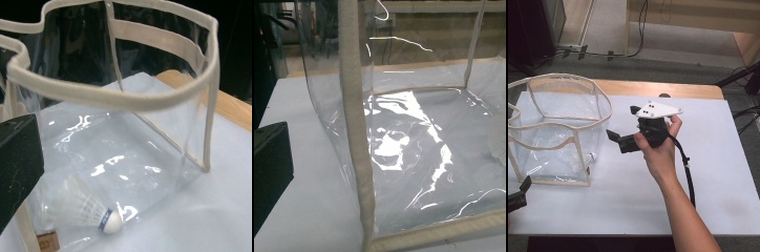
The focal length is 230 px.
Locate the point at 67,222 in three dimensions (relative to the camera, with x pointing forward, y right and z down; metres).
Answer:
(0.267, -0.067, 0.112)

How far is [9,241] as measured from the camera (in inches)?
10.71

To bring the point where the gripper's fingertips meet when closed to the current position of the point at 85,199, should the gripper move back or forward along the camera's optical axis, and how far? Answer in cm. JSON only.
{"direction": "forward", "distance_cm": 14.5}

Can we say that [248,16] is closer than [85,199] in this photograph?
No

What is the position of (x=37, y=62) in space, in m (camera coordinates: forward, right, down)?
(0.330, -0.126, -0.090)

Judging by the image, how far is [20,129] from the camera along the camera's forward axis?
0.077 m

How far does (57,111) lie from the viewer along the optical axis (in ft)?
1.523

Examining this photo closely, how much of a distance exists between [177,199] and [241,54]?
4.467 ft

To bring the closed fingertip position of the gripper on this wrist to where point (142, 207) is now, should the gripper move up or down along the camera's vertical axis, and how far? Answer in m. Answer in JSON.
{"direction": "down", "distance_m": 0.097}

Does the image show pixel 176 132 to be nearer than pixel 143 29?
No

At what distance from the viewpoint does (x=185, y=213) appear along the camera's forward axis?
0.277 metres

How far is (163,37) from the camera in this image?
0.297 metres

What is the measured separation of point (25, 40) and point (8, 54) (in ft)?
0.245

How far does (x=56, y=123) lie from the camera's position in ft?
1.433

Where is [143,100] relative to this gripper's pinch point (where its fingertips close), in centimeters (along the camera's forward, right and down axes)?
(0.3, -0.6, -1.9)

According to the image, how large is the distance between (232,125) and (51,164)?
31.2 centimetres

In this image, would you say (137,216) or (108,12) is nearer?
(137,216)

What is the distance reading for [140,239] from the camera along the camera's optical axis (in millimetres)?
259

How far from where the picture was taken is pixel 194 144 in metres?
0.361

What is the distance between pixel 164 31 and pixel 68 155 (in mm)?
234

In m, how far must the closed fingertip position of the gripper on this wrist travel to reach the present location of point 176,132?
0.282

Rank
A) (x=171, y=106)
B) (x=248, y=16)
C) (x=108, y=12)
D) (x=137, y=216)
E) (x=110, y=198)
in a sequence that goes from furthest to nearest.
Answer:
(x=248, y=16) → (x=108, y=12) → (x=110, y=198) → (x=137, y=216) → (x=171, y=106)

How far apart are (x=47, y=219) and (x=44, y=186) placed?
5.5 centimetres

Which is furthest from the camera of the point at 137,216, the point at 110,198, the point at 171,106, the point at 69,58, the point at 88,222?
the point at 69,58

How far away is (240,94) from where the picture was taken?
1.538m

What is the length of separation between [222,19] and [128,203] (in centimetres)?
126.6

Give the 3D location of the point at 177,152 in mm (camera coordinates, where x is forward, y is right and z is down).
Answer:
(353, 80, 42)
